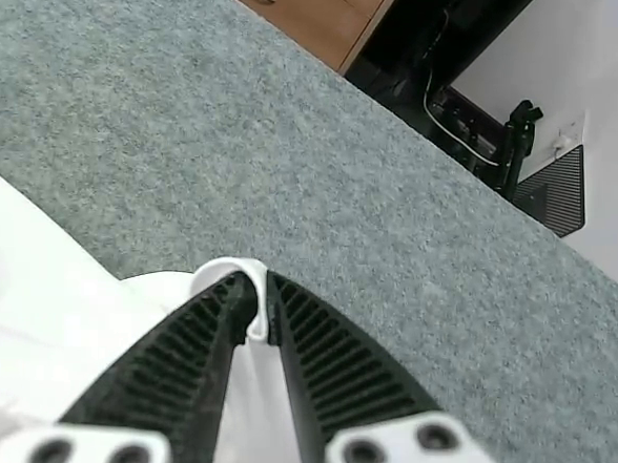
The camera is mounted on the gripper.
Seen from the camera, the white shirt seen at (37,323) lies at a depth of 17.6 centimeters.
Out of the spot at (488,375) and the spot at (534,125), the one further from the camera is the spot at (534,125).
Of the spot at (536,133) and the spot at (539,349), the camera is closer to the spot at (539,349).
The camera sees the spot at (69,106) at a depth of 24.0 centimeters.
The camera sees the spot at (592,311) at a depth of 31.5 centimeters.
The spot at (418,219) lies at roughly 29.6 centimeters from the camera.
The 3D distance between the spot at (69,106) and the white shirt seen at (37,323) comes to 11.9 centimeters.
